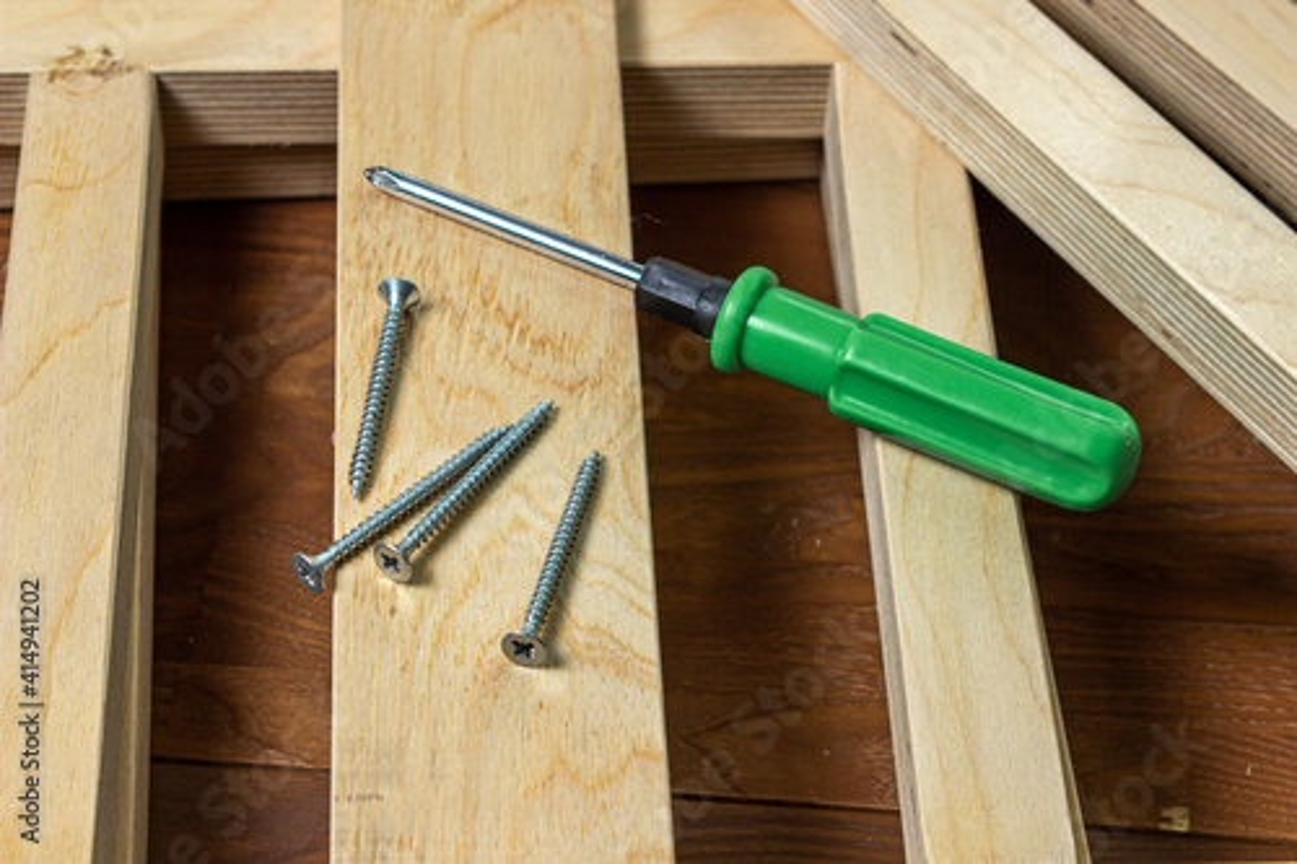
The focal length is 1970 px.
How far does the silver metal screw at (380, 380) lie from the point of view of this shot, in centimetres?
44.3 cm
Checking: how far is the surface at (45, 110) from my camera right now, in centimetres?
49.9 cm
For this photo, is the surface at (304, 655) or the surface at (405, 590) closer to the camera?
the surface at (405, 590)
